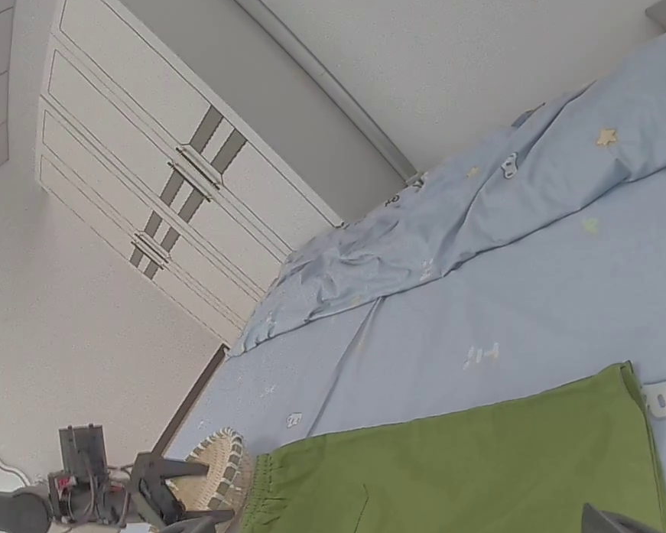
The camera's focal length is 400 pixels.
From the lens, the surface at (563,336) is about 37 cm away.
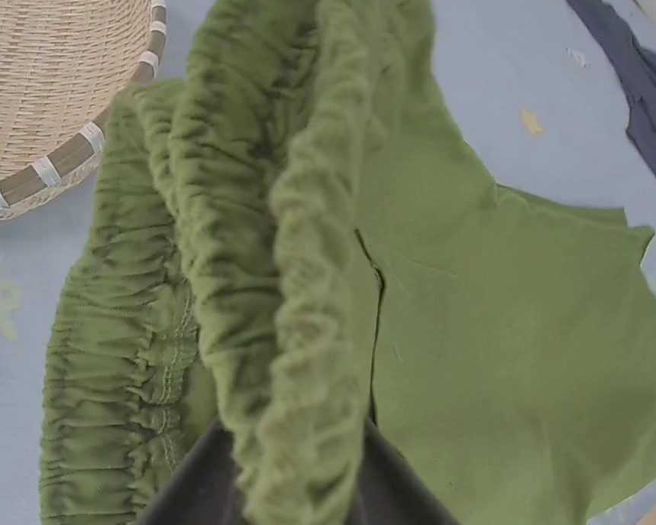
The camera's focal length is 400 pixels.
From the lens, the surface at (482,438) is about 24 cm away.
